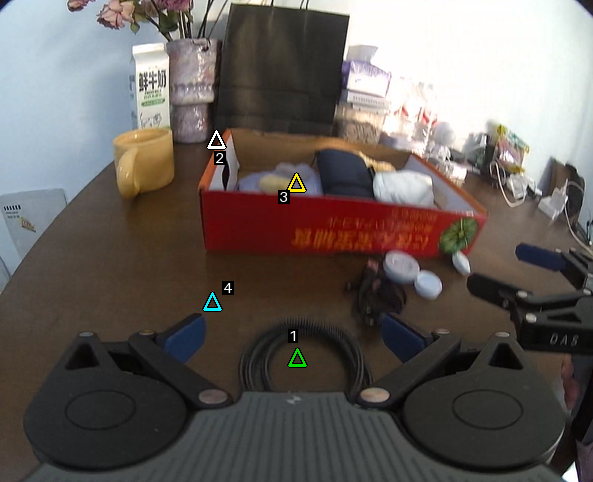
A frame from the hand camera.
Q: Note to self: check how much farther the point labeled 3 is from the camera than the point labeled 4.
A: about 3 inches
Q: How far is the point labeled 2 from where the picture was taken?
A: about 22 inches
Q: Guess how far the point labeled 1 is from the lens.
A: about 8 inches
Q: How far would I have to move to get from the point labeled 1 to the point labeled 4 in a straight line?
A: about 3 inches
